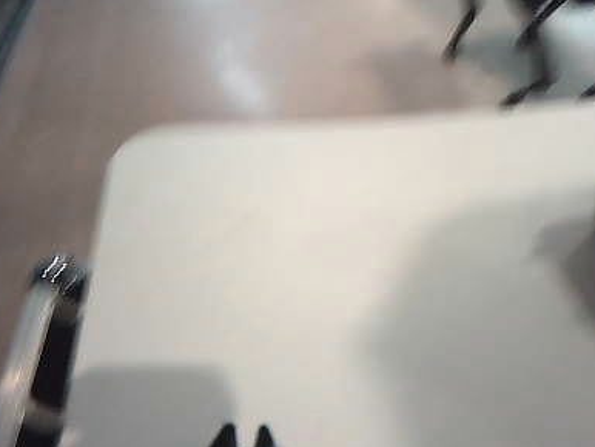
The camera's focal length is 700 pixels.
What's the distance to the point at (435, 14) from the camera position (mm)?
Around 2581 millimetres.
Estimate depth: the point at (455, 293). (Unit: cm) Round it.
Around 44 centimetres.
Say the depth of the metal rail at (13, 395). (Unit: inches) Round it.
Around 25 inches.
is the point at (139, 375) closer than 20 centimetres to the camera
No.
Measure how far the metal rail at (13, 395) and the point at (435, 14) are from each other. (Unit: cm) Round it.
Around 229 centimetres.
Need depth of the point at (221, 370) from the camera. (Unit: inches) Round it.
Around 16 inches.
